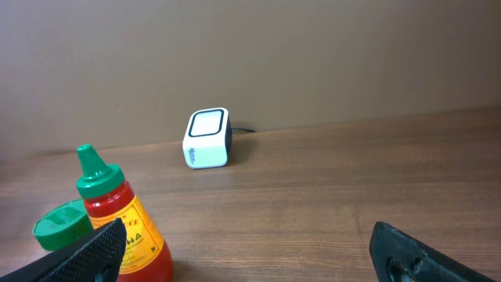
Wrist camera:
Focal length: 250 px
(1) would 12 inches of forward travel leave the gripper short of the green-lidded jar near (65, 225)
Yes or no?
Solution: no
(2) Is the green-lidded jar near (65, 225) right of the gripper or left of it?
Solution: left
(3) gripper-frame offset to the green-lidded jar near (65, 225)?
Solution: left: 8.4 inches, down: 5.6 inches, forward: 6.0 inches
